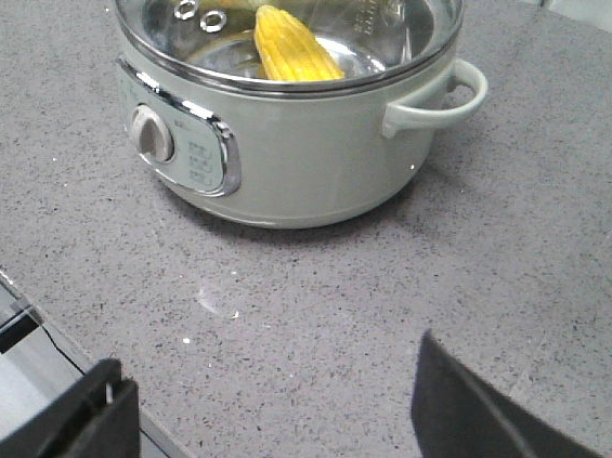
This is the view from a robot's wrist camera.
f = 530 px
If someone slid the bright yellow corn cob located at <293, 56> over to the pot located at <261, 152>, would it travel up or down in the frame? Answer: down
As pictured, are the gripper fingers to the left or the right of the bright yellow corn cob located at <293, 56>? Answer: left
